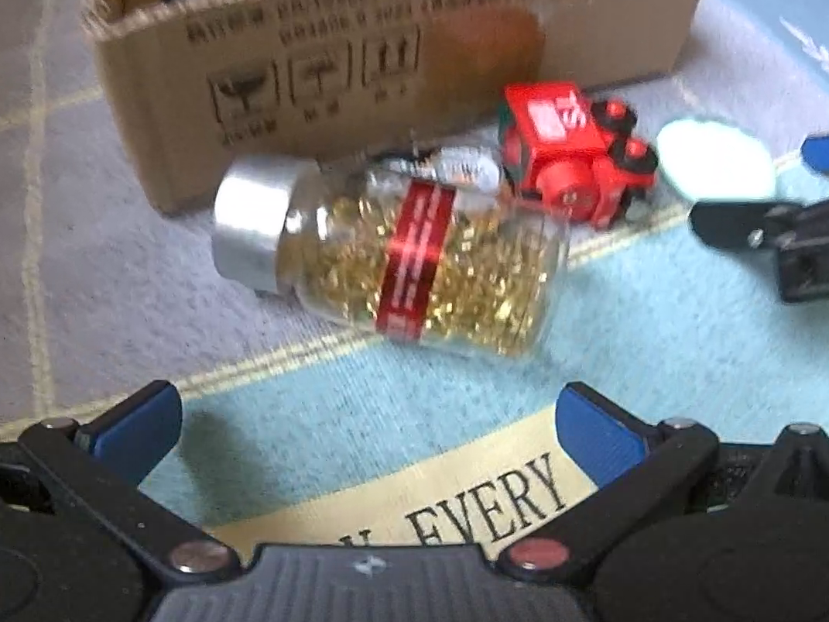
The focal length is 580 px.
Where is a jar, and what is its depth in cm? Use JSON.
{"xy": [398, 249], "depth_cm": 14.0}
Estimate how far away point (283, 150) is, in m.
0.19
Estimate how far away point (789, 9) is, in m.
0.58
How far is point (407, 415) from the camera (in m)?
0.16
